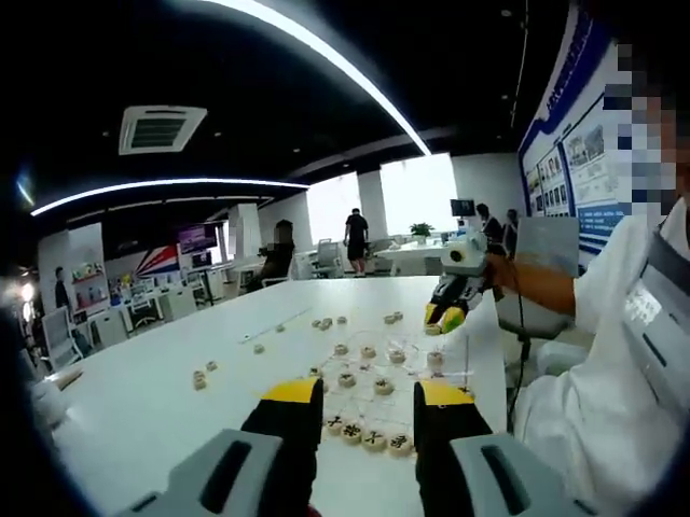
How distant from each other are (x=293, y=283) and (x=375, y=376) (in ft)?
3.370

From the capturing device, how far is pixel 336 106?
2534mm

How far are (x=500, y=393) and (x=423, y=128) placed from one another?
4344mm

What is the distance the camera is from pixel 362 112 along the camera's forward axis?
281.4 centimetres

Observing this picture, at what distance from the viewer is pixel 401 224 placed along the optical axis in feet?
15.768

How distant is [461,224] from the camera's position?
13.964 feet

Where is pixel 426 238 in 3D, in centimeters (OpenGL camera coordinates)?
(99.5, 61.2, -334.8)

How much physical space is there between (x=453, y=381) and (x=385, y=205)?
16.220ft

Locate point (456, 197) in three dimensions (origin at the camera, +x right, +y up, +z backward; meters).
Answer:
(1.962, 1.669, -4.198)

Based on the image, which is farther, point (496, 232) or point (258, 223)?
point (258, 223)

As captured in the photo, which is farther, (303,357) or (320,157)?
(320,157)

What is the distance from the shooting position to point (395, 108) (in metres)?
2.199

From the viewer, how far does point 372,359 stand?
1.309ft

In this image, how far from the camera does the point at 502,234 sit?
120.52 inches

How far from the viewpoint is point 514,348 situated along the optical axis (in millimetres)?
1302

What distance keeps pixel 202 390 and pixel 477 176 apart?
16.552ft

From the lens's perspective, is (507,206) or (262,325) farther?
(507,206)

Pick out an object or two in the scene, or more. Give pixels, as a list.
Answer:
- white shirt (603, 355)
- white counter (162, 377)
